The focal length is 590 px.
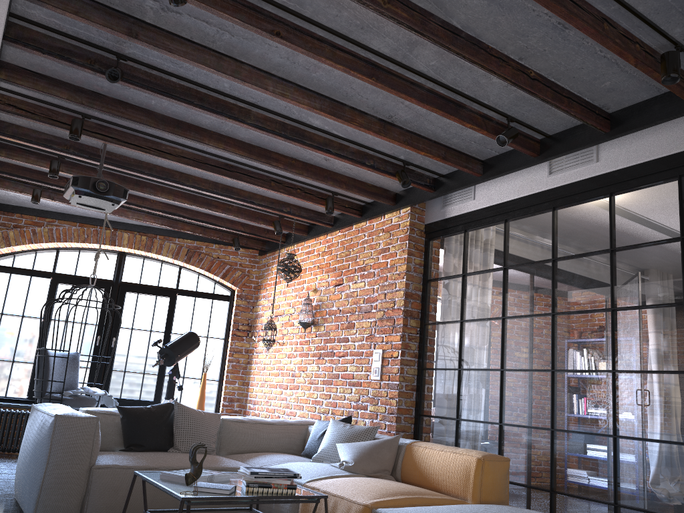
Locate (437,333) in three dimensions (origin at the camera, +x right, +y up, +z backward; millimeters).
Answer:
(783, -603, -4874)

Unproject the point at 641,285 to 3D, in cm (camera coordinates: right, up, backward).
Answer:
(177, -15, -350)

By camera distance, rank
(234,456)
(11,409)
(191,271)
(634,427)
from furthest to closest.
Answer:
1. (191,271)
2. (11,409)
3. (234,456)
4. (634,427)

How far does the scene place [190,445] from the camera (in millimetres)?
4349

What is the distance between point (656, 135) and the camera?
3.58 meters

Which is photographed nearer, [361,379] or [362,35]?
[362,35]

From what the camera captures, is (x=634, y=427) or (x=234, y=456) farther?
(x=234, y=456)

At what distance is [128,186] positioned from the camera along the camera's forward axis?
18.1 feet

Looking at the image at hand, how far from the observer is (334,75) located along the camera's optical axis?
11.4 feet

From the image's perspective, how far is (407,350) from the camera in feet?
16.2

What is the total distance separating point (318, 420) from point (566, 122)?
3.02 meters

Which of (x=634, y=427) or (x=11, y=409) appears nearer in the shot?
(x=634, y=427)

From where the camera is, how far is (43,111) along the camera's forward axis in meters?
4.23

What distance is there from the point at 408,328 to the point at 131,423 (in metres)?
2.28

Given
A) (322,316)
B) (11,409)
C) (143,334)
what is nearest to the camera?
(322,316)

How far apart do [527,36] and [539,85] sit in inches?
14.4

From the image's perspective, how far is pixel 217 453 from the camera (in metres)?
4.79

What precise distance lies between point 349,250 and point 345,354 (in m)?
1.03

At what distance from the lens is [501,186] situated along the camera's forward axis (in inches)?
179

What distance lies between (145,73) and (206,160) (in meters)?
1.31

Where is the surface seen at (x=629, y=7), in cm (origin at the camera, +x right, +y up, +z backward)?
(130, 114, -267)

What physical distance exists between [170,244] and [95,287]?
1677mm

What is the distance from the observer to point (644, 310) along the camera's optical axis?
345 centimetres
